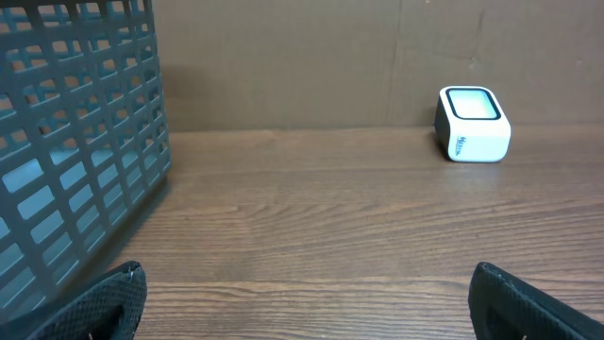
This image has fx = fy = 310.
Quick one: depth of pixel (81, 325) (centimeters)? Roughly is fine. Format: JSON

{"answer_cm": 7}

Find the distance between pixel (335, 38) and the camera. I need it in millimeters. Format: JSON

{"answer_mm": 551}

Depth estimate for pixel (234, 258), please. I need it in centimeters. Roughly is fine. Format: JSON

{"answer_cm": 33}

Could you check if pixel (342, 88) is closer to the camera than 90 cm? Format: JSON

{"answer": true}

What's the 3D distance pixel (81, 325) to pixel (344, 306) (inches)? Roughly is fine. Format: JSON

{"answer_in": 9}

